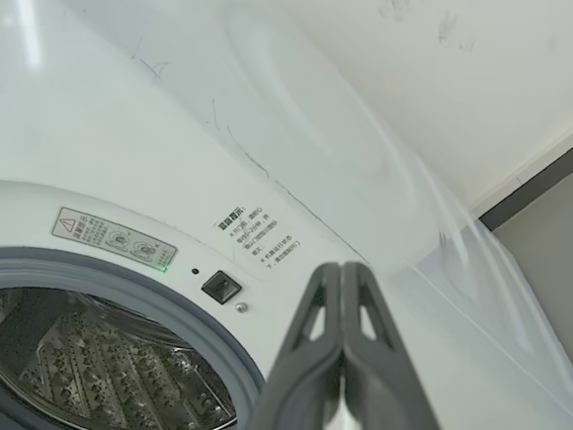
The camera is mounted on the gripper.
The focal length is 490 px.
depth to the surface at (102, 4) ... 29.3 cm
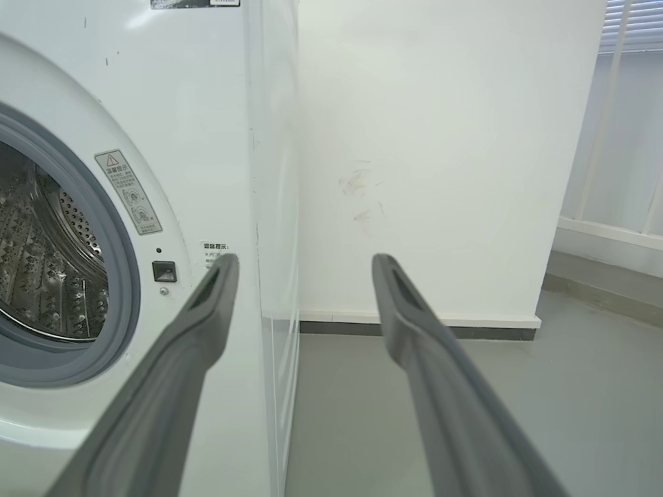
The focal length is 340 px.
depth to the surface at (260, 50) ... 27.7 cm
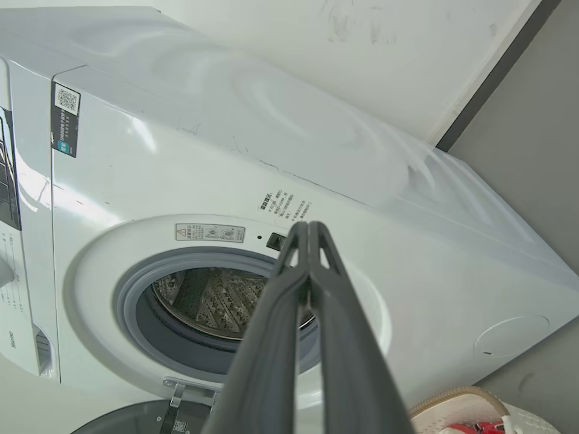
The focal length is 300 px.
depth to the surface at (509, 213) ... 57.5 cm
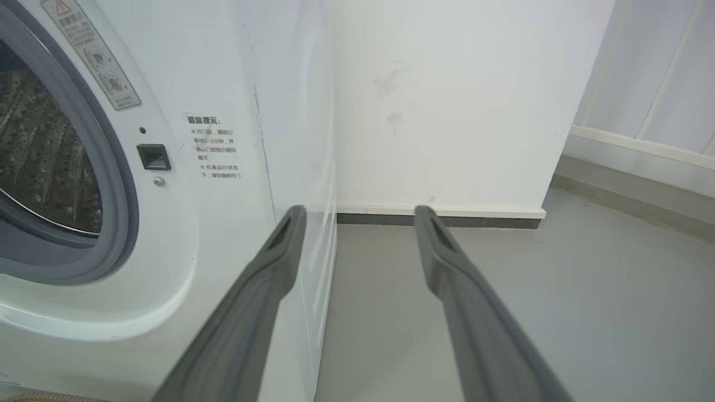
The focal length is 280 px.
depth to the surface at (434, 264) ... 8.7 cm
